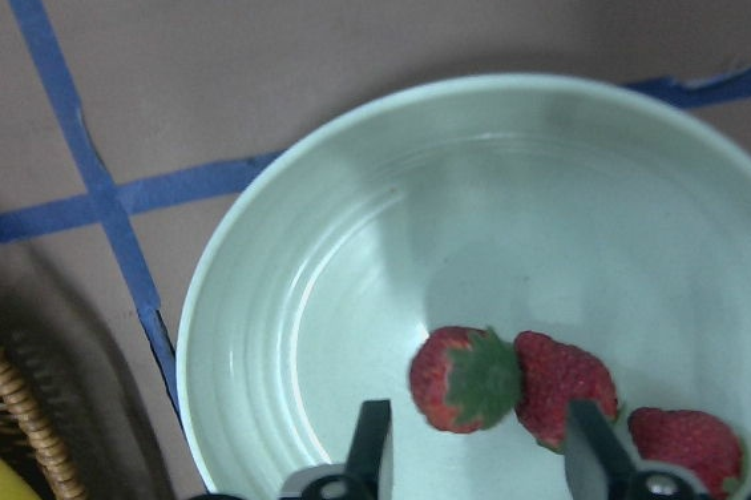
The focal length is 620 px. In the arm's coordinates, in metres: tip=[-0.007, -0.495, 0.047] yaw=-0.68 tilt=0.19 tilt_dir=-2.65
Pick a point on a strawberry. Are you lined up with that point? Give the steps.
Strawberry: pixel (465, 373)
Spot straight below the gripper: (482, 393)
Offset right in the picture ≈ -0.005 m
Offset up in the picture ≈ 0.006 m
Picture right, in the arm's axes = (cos(yaw), sin(yaw)) = (cos(-0.68), sin(-0.68)) = (0.778, -0.629)
Picture up, in the arm's axes = (-sin(yaw), cos(yaw)) = (0.629, 0.778)
Move = offset right × picture right + offset up × picture up = -0.005 × (0.778, -0.629) + 0.006 × (0.629, 0.778) = (0.000, 0.008) m
Target = tip + move = (-0.007, -0.495) + (0.000, 0.008) = (-0.007, -0.487) m
Distance to move = √(0.000² + 0.008²) = 0.008 m
Lined up (within 0.02 m)? 0.008 < 0.02, so yes
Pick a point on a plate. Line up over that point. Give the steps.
Plate: pixel (568, 208)
Spot straight below the gripper: (482, 393)
Offset right in the picture ≈ 0.023 m
Offset up in the picture ≈ 0.049 m
Picture right, in the arm's axes = (cos(yaw), sin(yaw)) = (cos(-0.68), sin(-0.68)) = (0.778, -0.629)
Picture up, in the arm's axes = (-sin(yaw), cos(yaw)) = (0.629, 0.778)
Move = offset right × picture right + offset up × picture up = 0.023 × (0.778, -0.629) + 0.049 × (0.629, 0.778) = (0.049, 0.024) m
Target = tip + move = (-0.007, -0.495) + (0.049, 0.024) = (0.042, -0.471) m
Distance to move = √(0.049² + 0.024²) = 0.055 m
Lined up already (within 0.02 m)? 0.055 ≥ 0.02, so no
